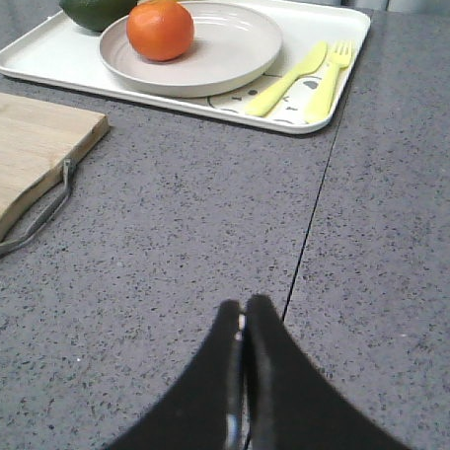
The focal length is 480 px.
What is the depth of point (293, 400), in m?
0.072
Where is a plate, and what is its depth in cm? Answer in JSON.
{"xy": [237, 44], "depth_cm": 57.3}
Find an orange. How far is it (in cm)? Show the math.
Pixel: (160, 26)
Edge pixels: (126, 30), (193, 30)
Apparent size = 193 − 126 = 67 px
Real size ≈ 7.0 cm
Distance from the camera = focal length × real size ÷ apparent size = 480 × 7.0 ÷ 67 = 50.1 cm
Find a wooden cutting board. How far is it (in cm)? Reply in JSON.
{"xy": [0, 146], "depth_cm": 41.7}
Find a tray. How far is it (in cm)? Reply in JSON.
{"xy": [57, 54], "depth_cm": 56.3}
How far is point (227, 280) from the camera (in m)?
0.329
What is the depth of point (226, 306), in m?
0.109
